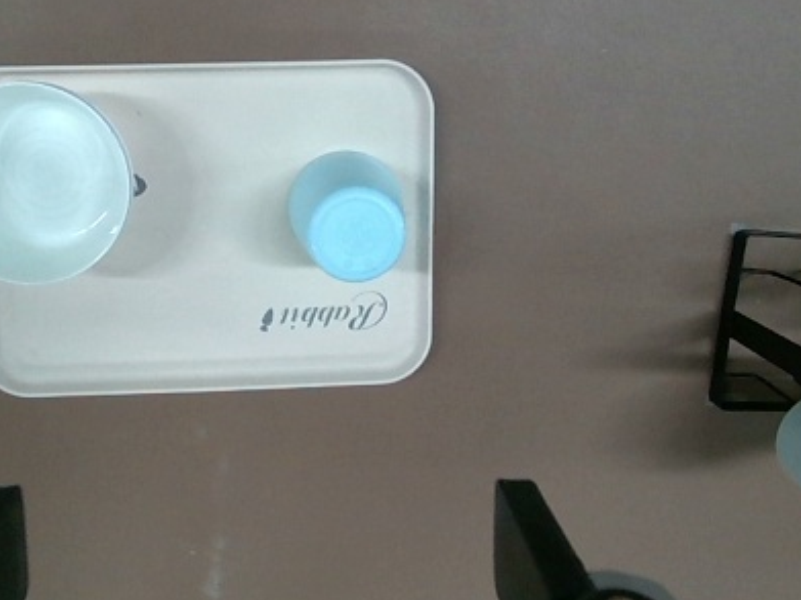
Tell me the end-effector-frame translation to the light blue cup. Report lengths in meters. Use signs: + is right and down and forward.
[0.029, -0.027, 0.281]
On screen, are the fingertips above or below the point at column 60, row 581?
above
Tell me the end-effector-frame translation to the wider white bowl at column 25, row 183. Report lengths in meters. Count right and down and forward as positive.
[-0.171, -0.042, 0.339]
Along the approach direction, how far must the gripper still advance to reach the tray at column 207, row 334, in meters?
0.370
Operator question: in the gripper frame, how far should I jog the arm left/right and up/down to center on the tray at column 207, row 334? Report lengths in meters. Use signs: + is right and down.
[-0.062, 0.064]
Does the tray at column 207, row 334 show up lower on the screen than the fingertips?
no
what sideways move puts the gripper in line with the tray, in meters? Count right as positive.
-0.062
